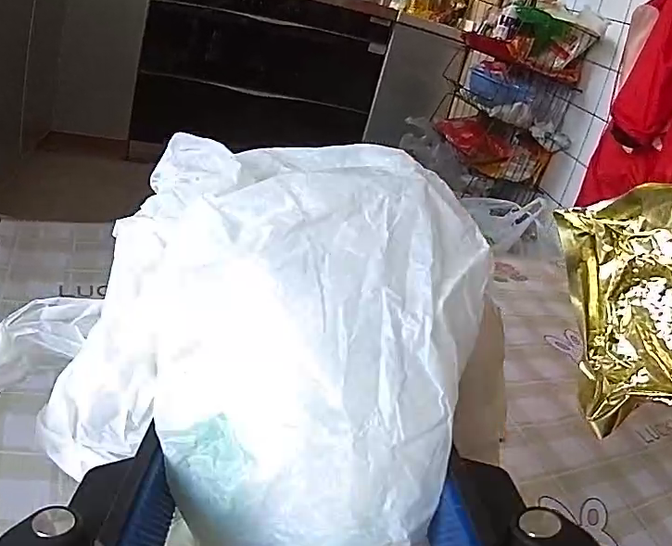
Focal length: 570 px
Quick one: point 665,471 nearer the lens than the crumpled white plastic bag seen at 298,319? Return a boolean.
False

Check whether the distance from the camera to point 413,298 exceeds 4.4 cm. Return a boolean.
True

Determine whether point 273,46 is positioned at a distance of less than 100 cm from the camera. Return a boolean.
False

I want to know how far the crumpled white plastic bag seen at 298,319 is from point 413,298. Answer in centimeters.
That's roughly 2.1 cm.

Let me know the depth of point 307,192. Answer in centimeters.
Close to 11.7 cm.

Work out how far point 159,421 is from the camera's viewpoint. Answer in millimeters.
100 mm from the camera.

